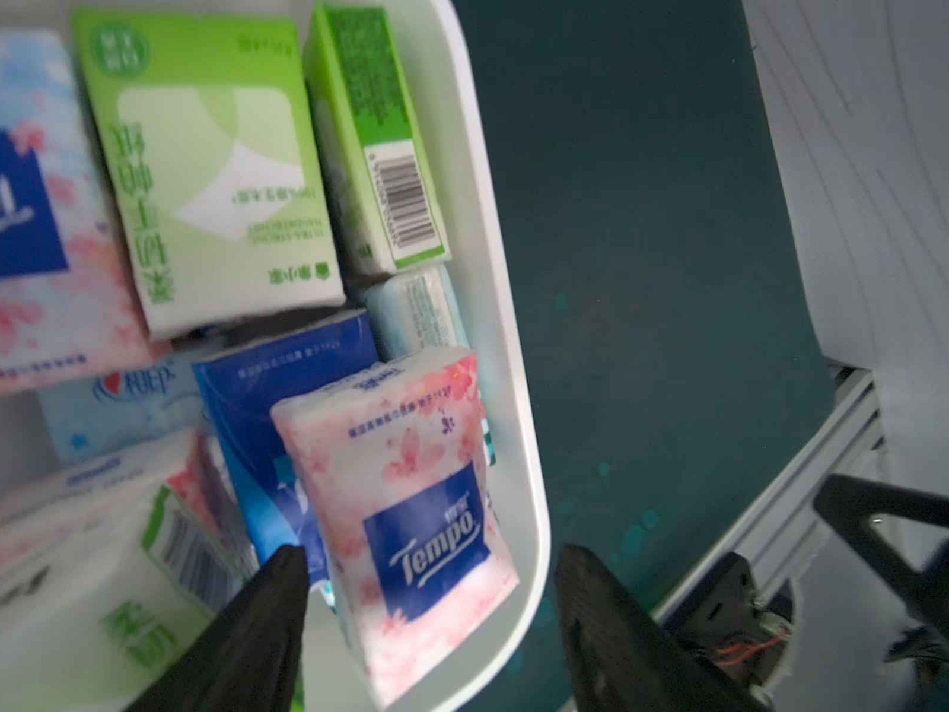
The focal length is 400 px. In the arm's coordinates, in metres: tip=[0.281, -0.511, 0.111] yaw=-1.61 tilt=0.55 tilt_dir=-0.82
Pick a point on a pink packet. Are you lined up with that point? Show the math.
Pink packet: at (411, 467)
Spot straight below the gripper: (424, 556)
Offset right in the image ~ -0.003 m
Offset up in the image ~ 0.022 m
Image right, in the arm's axes = (cos(yaw), sin(yaw)) = (cos(-1.61), sin(-1.61)) = (-0.039, -0.999)
Image up, in the arm's axes = (-sin(yaw), cos(yaw)) = (0.999, -0.039)
Move = offset right * image right + offset up * image up = -0.003 * (-0.039, -0.999) + 0.022 * (0.999, -0.039) = (0.022, 0.002) m
New position = tip + move = (0.281, -0.511) + (0.022, 0.002) = (0.303, -0.509) m
Length of the move = sqrt(0.022**2 + 0.002**2) = 0.022 m
Lined up (within 0.02 m)? 0.022 >= 0.02, so no
